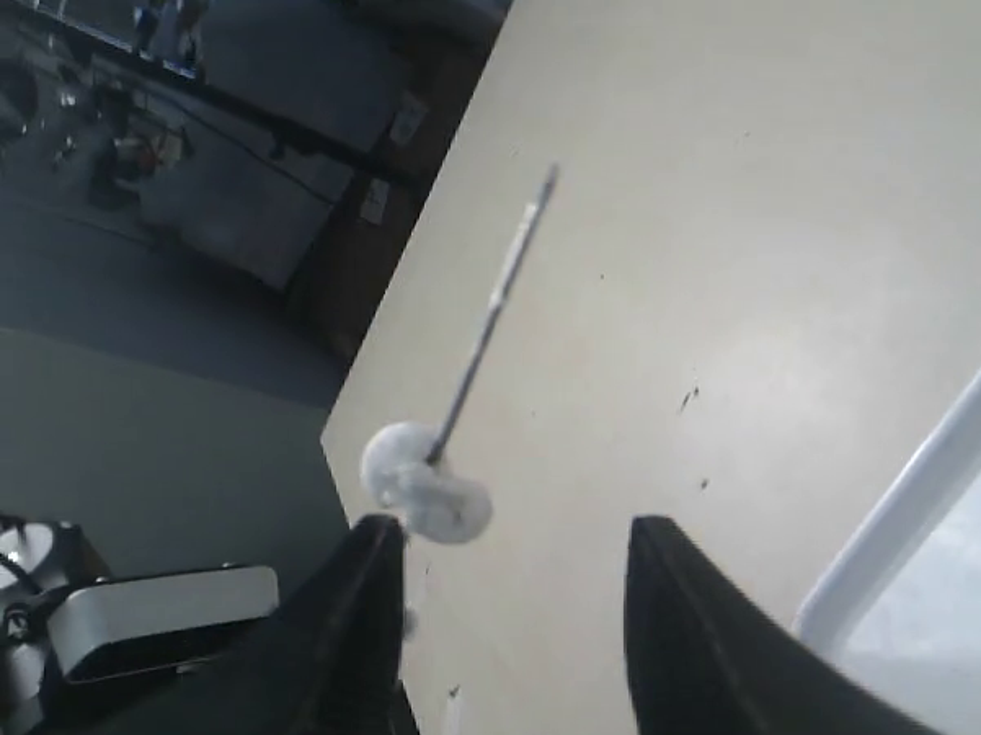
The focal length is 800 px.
To point straight at the white tray located at (926,611), the robot's hand shifts in its camera picture down.
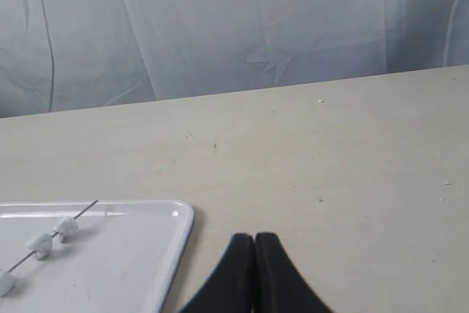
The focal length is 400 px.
To point straight at the white tray located at (83,305), the robot's hand shifts in its camera picture down.
